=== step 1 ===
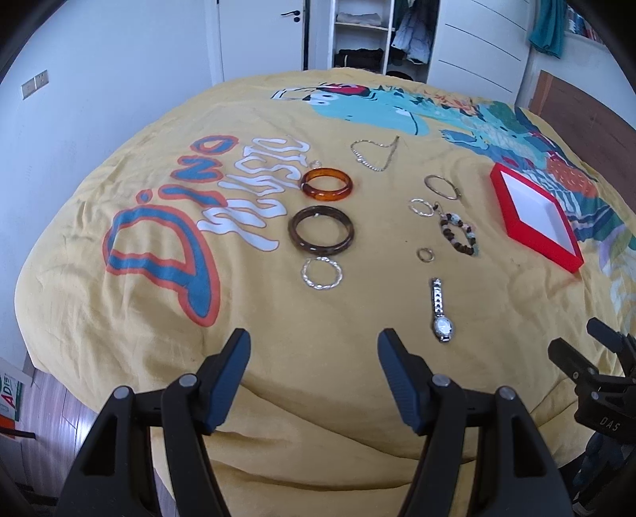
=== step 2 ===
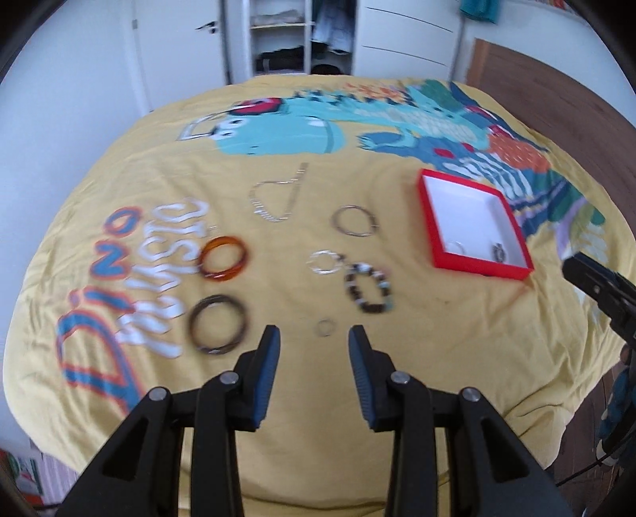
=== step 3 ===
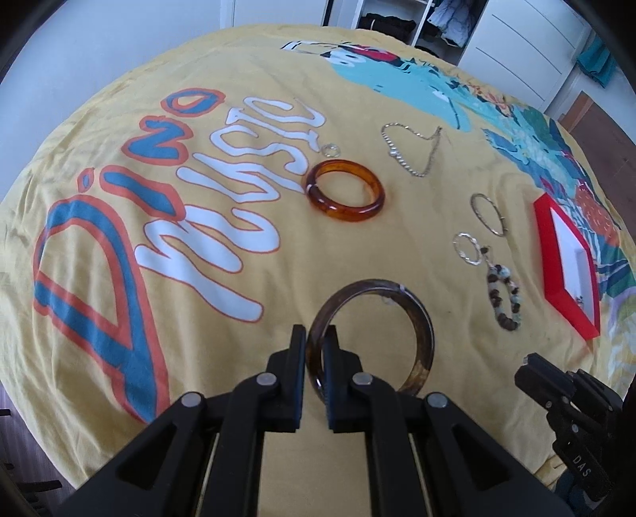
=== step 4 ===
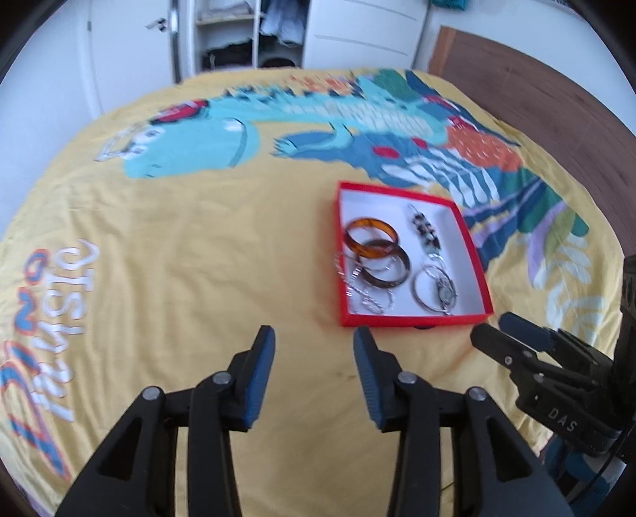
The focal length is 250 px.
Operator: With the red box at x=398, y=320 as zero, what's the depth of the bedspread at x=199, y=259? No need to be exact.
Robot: The bedspread at x=199, y=259 is 2 inches farther back.
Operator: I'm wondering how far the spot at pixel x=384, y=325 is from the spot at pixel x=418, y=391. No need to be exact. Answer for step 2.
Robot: Somewhere around 8 inches.
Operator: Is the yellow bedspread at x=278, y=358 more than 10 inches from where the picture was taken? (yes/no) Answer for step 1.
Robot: no
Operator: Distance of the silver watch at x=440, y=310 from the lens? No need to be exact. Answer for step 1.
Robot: About 9 inches from the camera.
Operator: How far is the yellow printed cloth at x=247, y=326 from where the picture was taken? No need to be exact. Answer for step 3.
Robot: 6 inches or so.
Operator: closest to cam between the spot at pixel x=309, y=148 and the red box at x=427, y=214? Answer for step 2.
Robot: the red box at x=427, y=214
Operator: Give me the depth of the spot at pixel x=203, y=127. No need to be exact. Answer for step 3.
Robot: 9 inches, roughly.
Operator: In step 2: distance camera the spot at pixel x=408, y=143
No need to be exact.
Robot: Estimated at 21 inches.
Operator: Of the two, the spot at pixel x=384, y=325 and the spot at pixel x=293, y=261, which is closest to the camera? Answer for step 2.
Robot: The spot at pixel x=384, y=325 is nearer the lens.
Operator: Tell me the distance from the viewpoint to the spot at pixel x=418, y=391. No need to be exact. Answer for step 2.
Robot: It's roughly 3 inches from the lens.
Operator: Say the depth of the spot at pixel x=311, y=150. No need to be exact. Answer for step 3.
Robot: Depth: 9 inches.
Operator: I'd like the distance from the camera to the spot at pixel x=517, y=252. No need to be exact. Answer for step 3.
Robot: 9 inches or so.
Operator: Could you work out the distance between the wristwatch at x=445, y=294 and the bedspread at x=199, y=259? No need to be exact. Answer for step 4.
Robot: Roughly 13 inches.
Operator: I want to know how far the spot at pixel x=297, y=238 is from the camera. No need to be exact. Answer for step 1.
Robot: Close to 10 inches.
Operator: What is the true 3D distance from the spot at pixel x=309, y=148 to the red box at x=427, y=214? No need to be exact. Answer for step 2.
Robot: I get 12 inches.
